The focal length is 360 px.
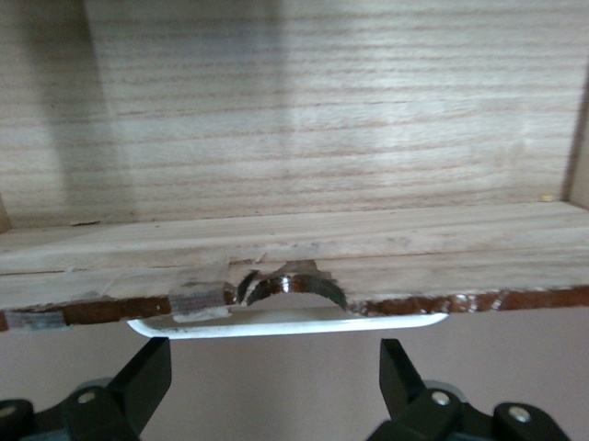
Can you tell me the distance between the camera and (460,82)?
0.557 ft

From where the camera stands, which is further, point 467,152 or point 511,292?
point 467,152

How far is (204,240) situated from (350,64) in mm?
106

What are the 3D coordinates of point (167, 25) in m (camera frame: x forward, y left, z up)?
(0.158, 0.058, 0.089)

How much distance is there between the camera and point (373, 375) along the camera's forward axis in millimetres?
358

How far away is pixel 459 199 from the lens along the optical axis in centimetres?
18.7

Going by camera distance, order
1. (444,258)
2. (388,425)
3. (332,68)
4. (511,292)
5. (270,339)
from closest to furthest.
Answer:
(388,425), (511,292), (444,258), (332,68), (270,339)

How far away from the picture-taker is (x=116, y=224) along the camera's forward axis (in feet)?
0.601

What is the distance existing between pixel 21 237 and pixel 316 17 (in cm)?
17.4

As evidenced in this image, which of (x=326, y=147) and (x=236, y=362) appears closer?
(x=326, y=147)

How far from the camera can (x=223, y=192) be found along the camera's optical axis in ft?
0.600

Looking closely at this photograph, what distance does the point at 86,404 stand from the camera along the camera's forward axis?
0.101 metres

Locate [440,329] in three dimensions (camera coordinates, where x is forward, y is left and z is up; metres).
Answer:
(0.345, -0.139, -0.102)

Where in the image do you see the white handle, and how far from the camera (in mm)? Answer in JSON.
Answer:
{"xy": [286, 323], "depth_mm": 148}

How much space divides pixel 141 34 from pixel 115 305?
0.395 feet

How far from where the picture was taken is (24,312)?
11.3 cm

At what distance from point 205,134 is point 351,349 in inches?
10.27

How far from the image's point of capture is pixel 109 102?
0.548 ft
